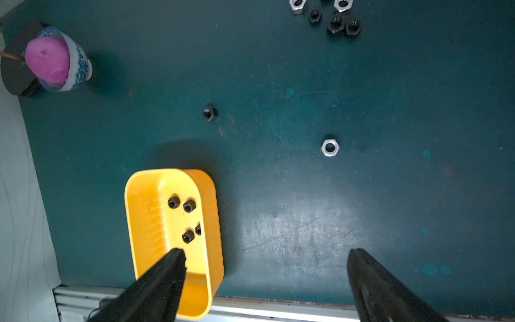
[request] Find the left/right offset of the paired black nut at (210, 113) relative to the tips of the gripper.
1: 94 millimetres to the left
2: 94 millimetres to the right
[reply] 1
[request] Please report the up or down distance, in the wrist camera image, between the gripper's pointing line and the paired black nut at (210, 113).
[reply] 9 millimetres up.
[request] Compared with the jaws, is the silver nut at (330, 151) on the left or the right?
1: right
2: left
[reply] 1
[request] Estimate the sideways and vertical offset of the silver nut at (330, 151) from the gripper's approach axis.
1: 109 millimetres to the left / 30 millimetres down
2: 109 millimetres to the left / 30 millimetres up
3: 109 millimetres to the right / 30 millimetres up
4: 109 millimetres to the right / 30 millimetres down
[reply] 4
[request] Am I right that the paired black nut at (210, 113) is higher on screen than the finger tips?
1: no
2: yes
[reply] 2
